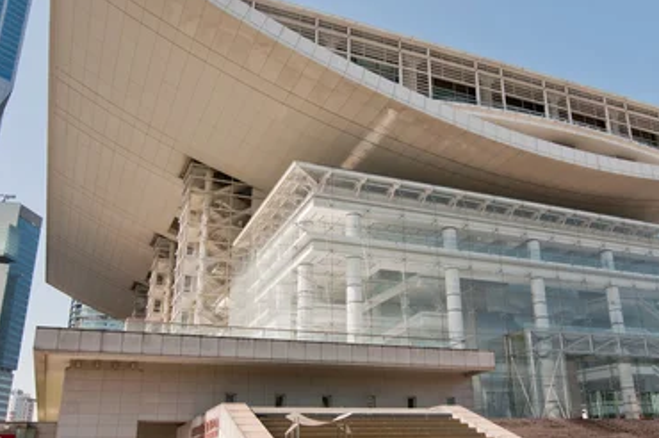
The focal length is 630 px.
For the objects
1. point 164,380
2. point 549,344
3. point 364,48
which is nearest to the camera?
point 164,380

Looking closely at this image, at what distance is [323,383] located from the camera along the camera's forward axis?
22.3 metres

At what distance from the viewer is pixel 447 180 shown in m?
29.4

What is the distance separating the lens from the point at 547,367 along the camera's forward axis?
83.1ft

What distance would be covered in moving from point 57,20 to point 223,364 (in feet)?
50.1

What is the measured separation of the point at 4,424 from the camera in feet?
68.6

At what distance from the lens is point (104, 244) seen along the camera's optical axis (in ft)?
161

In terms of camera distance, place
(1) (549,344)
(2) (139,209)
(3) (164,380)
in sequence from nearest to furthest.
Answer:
(3) (164,380) < (1) (549,344) < (2) (139,209)

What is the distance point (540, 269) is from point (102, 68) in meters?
20.7

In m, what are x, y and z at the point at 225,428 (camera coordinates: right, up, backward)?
(-2.56, -5.23, -16.17)

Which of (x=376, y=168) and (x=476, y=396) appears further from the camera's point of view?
(x=376, y=168)

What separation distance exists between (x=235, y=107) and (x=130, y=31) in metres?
4.88

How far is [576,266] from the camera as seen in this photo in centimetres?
2751

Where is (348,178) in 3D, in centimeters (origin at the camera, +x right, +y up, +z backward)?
(79, 163, -2553)

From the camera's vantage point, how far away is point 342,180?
25529 mm

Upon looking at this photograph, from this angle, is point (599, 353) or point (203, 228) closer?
point (599, 353)

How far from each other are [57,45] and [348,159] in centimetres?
1287

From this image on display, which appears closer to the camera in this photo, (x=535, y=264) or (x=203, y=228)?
(x=535, y=264)

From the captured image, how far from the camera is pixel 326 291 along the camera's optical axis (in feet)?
79.1

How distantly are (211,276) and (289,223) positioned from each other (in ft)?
32.9

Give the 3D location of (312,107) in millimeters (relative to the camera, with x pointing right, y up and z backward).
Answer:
(-653, 4583, -26033)

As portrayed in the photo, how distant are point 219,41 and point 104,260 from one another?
109 feet

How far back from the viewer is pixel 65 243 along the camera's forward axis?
49.9 meters
